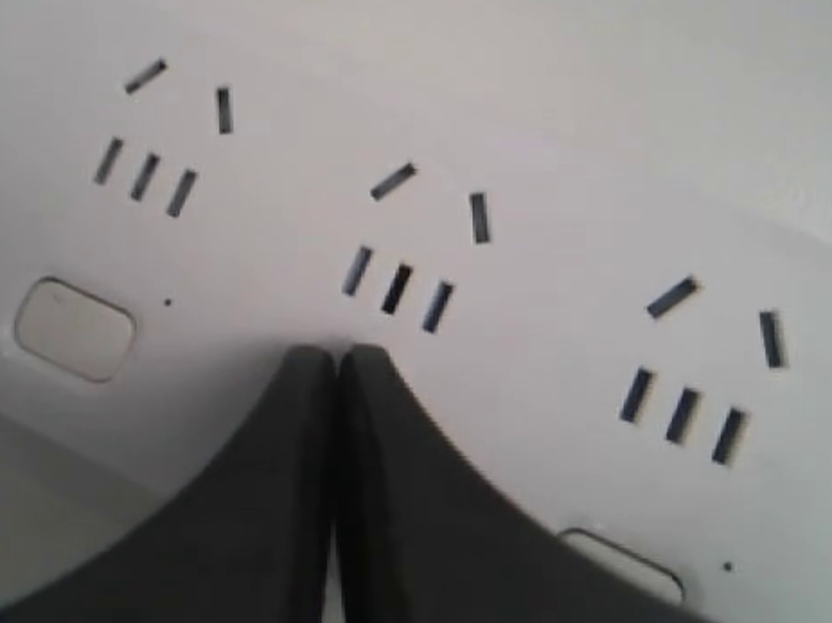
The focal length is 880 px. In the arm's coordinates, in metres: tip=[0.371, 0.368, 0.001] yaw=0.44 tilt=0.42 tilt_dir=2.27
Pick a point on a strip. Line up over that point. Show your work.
Strip: pixel (358, 272)
Spot straight below the gripper: (339, 454)
Error right in the image: about 0.002 m
Error up in the image: about 0.026 m
Image right, in the arm's axes = (cos(yaw), sin(yaw)) = (cos(0.44), sin(0.44)) = (0.905, 0.426)
Image up, in the arm's axes = (-sin(yaw), cos(yaw)) = (-0.426, 0.905)
Move = error right * image right + error up * image up = 0.002 * (0.905, 0.426) + 0.026 * (-0.426, 0.905) = (-0.009, 0.024) m
Target = tip + move = (0.371, 0.368) + (-0.009, 0.024) = (0.362, 0.392) m
Distance to move = sqrt((-0.009)^2 + 0.024^2) = 0.026 m
Lined up already (within 0.02 m)? 0.026 >= 0.02, so no
